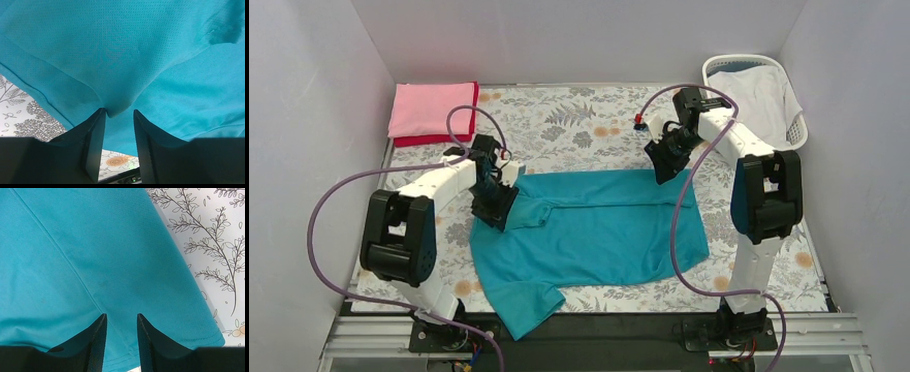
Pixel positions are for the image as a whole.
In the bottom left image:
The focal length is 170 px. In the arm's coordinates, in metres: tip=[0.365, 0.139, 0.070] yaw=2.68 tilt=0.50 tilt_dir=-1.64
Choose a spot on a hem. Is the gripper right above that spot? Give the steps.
Hem: at (127, 356)
Where the gripper would land: (131, 293)
Error right in the picture: about -0.004 m
Error up in the picture: about -0.097 m
Picture right, in the arm's axes = (cos(yaw), sin(yaw)) = (cos(2.68), sin(2.68)) = (-0.895, 0.445)
Picture up, in the arm's axes = (-sin(yaw), cos(yaw)) = (-0.445, -0.895)
Move = error right * picture right + error up * picture up = -0.004 * (-0.895, 0.445) + (-0.097) * (-0.445, -0.895) = (0.047, 0.085) m
Goal = tip + move = (0.365, 0.139) + (0.047, 0.085) = (0.412, 0.224) m
Distance to move = sqrt(0.047^2 + 0.085^2) = 0.097 m
Lined up (within 0.02 m)? 0.097 >= 0.02, so no
